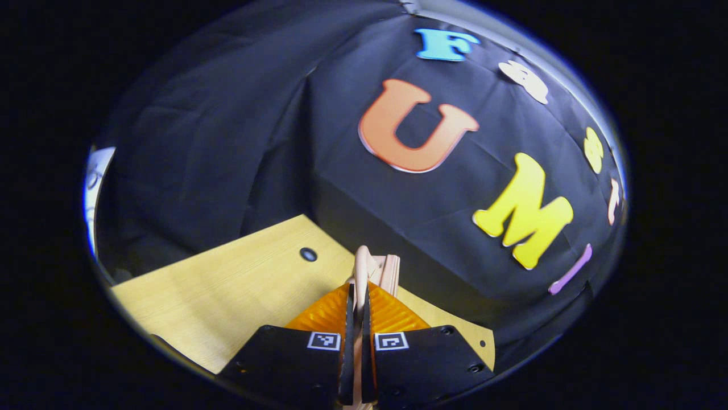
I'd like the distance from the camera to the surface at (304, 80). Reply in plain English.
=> 16.9 inches or so.
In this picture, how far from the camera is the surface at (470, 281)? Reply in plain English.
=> Approximately 17.1 inches.
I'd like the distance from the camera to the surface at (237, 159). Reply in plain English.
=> Depth: 17.9 inches.
